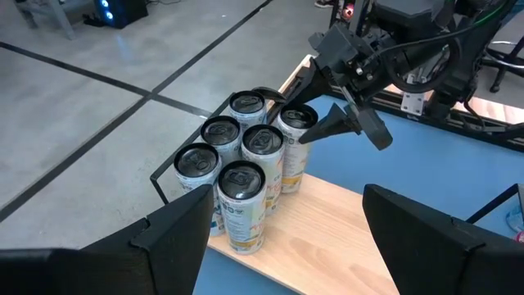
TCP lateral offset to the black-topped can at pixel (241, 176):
Left 1.5 in
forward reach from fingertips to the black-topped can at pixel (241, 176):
7.5 in
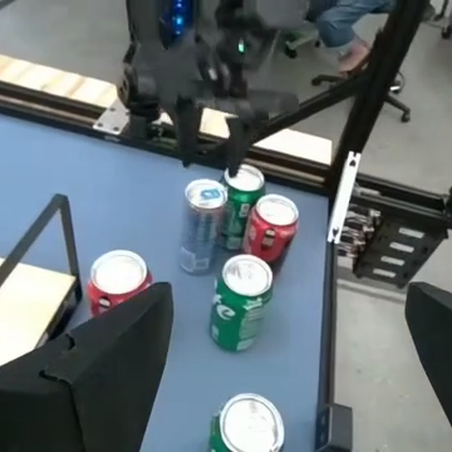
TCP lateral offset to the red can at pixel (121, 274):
Left 5.6 in
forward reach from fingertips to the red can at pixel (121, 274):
10.8 in
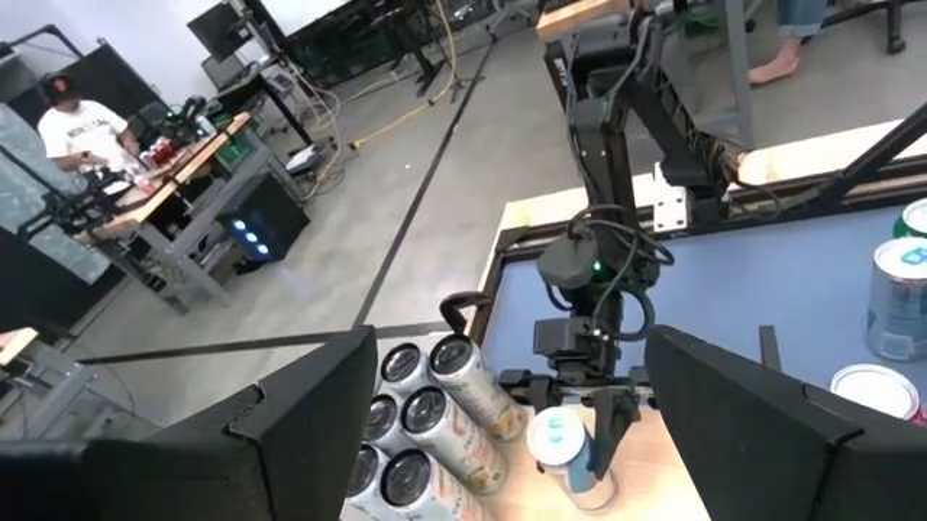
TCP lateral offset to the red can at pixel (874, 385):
Right 12.7 in
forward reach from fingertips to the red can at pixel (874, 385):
9.0 in
